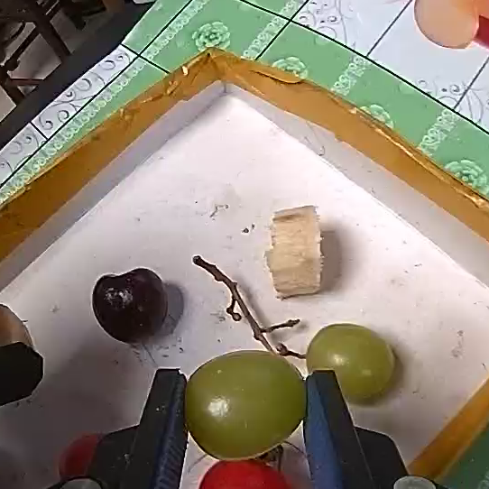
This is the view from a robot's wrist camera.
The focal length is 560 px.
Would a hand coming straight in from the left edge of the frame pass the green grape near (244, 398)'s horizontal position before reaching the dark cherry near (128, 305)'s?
no
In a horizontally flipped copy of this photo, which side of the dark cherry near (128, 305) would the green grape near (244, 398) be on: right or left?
left
